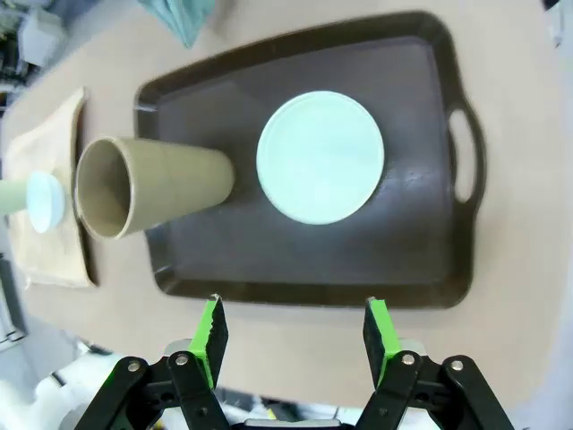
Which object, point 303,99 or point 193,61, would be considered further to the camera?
point 193,61

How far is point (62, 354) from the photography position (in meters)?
2.411

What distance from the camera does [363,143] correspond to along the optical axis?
0.950 ft

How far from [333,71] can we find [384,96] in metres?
0.060

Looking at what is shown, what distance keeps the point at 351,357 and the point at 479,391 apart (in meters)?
0.300

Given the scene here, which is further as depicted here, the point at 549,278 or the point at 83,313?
the point at 83,313

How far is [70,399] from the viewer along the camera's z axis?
0.612 meters

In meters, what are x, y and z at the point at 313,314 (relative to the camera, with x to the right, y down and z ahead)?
(0.031, 0.108, 0.368)

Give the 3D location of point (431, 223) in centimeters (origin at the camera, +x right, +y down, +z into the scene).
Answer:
(14.3, 0.1, 30.1)

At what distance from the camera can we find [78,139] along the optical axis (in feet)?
1.597

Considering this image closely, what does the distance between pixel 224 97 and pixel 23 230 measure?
0.655m

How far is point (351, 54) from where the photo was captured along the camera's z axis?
301 millimetres

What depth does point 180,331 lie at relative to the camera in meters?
0.454

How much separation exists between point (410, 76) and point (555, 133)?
0.164 m

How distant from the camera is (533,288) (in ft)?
0.886

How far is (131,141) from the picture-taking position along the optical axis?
0.233 metres

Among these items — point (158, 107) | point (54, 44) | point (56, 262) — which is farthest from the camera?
point (54, 44)
